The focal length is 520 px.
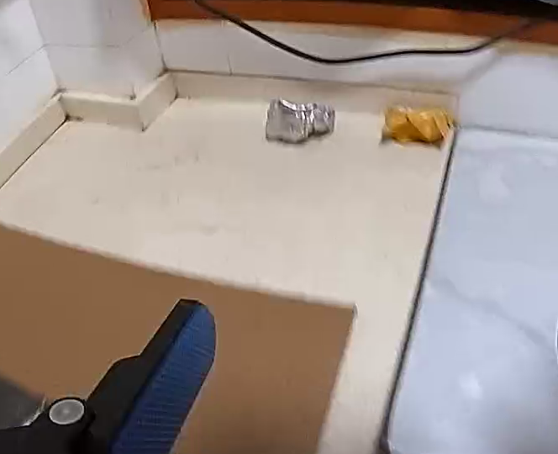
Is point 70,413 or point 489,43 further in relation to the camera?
point 489,43

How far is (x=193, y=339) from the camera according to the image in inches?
4.33

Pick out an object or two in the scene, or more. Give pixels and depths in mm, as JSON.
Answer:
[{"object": "yellow wrapper", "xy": [418, 125], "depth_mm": 567}, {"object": "foil wad", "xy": [300, 121], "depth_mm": 589}, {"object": "cardboard sheet", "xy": [134, 331], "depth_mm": 454}]

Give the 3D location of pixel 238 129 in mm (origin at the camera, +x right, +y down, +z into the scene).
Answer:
(-54, -124, 661)

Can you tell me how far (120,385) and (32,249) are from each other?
0.530 meters

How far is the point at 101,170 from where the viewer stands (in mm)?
647

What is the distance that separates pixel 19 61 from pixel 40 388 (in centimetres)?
46.7

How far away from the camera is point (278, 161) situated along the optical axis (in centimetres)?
60.1

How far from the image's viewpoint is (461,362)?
386 millimetres

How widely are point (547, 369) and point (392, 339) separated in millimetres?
128

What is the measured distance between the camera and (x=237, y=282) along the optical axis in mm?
481

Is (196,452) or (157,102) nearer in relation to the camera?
(196,452)

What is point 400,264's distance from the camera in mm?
466

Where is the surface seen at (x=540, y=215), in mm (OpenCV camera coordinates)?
(260, -7, 475)

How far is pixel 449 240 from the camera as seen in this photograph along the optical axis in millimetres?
478

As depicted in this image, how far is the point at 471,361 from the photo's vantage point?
0.384 metres

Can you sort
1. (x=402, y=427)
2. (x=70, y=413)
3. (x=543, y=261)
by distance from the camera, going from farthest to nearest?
(x=543, y=261)
(x=402, y=427)
(x=70, y=413)

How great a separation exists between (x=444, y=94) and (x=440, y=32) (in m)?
0.079
